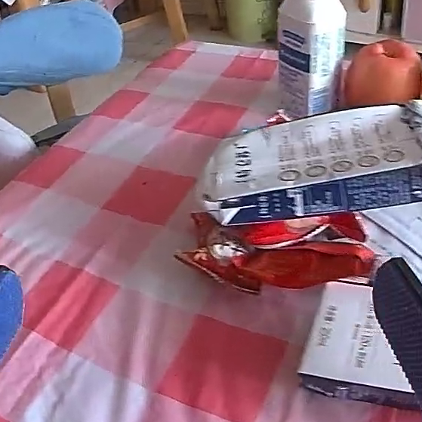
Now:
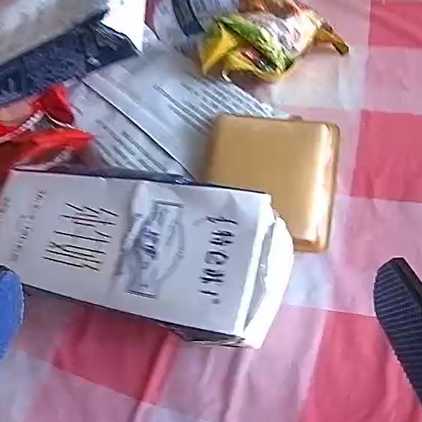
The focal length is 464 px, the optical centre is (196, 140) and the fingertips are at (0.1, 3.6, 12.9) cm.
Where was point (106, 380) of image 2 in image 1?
out of view
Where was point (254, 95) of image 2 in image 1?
out of view
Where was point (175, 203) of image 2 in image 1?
out of view
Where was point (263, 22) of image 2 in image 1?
out of view
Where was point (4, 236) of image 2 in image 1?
[338, 344]
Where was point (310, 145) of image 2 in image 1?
out of view
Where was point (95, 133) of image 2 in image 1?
[376, 252]
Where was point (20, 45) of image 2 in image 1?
[348, 163]
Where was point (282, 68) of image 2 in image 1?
out of view
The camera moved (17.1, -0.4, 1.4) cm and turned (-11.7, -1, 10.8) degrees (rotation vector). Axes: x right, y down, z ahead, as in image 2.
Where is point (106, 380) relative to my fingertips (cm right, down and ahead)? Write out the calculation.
In image 1: out of view, so can't triangulate
Depth by eye ≈ 17.5 cm
Right of the camera ≈ -3.8 cm
Down from the camera ≈ 10.2 cm
Offset = (right, down, depth) - fingertips = (-3.8, 10.2, 17.5) - (0.1, 3.6, 12.9) = (-3.9, 6.6, 4.6) cm
Is that point where the fingertips would close? no
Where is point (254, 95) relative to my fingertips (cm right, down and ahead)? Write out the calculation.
In image 1: out of view, so can't triangulate
Depth by eye ≈ 26.7 cm
Right of the camera = (x - centre x) × depth / focal length = (254 - 196) × 26.7 / 464 = 3.3 cm
Down from the camera = (y - centre y) × depth / focal length = (95 - 140) × 26.7 / 464 = -2.6 cm
Offset = (right, down, depth) - fingertips = (3.3, -2.6, 26.7) - (0.1, 3.6, 12.9) = (3.2, -6.2, 13.8) cm
Is that point where the fingertips would close? no
